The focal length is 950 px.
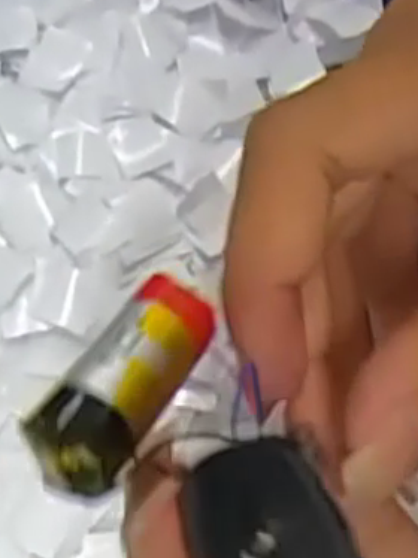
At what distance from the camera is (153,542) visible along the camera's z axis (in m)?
0.12

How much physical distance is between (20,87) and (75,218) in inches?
1.92

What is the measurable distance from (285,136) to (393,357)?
0.04 metres

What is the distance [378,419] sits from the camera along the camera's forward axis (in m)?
0.15

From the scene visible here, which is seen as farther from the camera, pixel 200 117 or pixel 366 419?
pixel 200 117

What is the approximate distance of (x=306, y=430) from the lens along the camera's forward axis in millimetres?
165

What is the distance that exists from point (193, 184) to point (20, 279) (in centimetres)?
5.3

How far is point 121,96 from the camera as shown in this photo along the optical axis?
0.866ft

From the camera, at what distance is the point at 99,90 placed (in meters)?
0.27

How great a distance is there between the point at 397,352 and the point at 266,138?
4.1 cm

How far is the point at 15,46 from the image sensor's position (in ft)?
0.89

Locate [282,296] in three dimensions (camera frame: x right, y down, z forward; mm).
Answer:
(12, 3, 151)

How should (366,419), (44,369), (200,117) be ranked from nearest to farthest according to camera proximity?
(366,419) < (44,369) < (200,117)

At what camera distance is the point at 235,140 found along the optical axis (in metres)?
0.26

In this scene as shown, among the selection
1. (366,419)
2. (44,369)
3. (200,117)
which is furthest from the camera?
(200,117)

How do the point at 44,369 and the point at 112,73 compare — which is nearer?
the point at 44,369

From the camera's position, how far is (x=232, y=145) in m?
0.26

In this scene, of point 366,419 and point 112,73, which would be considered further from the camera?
point 112,73

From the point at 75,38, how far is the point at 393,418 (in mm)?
164

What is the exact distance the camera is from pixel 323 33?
0.27m

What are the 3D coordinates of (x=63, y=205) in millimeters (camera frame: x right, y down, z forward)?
(-38, -19, 246)

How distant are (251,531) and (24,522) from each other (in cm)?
12.5

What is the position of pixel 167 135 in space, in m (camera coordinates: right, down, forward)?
(-0.011, -0.040, 0.260)
